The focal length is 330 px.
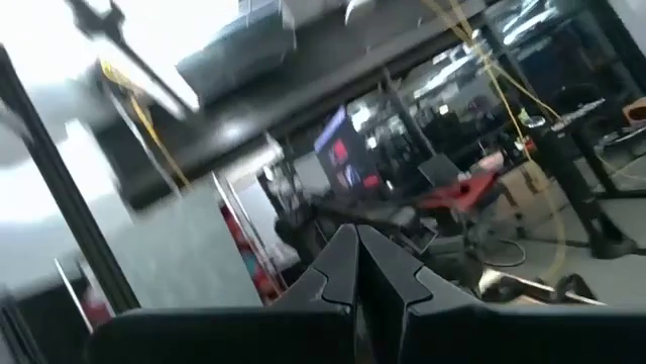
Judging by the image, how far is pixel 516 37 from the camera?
3.900 metres

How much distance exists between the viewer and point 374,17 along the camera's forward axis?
381.5 cm

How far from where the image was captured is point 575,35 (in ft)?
12.991

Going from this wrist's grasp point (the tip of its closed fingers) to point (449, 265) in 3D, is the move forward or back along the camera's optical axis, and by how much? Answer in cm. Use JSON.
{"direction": "forward", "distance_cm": 38.2}

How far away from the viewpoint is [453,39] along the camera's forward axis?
3.871 meters

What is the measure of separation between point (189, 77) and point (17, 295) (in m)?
2.145

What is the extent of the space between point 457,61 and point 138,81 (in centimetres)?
336.3

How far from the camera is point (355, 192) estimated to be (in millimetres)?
1367

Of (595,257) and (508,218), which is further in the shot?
(508,218)

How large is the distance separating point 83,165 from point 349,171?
3.038 metres

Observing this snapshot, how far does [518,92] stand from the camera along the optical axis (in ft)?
12.600

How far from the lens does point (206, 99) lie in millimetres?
3542

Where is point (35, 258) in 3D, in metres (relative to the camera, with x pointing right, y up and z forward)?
(-2.270, -0.591, 2.500)

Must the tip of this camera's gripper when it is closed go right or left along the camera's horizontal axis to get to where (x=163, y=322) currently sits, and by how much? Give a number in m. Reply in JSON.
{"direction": "left", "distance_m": 0.028}

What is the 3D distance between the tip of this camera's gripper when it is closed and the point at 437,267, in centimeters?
44.1

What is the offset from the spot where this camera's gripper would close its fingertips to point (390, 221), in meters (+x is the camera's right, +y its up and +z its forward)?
(0.088, -0.047, 0.425)

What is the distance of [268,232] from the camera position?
9.461 feet

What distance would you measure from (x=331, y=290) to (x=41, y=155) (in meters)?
0.821

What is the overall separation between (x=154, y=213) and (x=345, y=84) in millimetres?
2424

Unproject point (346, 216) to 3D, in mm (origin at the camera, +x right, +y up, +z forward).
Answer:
(30, -62, 582)

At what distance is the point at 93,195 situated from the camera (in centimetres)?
302.7

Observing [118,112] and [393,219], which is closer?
[393,219]

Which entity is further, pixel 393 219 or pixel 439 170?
pixel 439 170

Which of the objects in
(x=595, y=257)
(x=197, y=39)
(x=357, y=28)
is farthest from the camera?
(x=357, y=28)

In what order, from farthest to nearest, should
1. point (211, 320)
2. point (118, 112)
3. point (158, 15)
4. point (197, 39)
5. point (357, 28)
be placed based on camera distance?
1. point (357, 28)
2. point (118, 112)
3. point (197, 39)
4. point (158, 15)
5. point (211, 320)

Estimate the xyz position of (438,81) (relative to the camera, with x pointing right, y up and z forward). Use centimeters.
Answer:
(126.7, 116.8, 380.9)

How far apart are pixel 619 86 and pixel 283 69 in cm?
393.8
